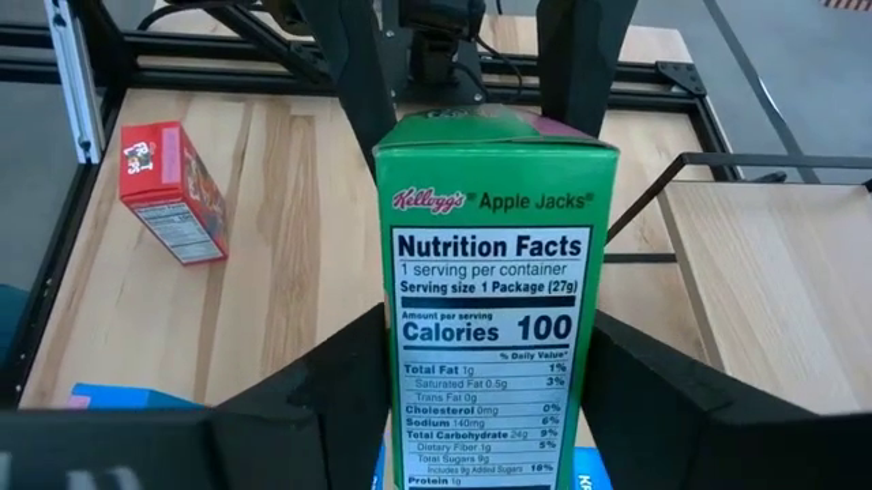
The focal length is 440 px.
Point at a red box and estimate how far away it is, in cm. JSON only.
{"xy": [168, 189], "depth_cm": 33.2}
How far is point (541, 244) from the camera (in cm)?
8.2
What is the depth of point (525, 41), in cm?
63.8
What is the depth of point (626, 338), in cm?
8.4
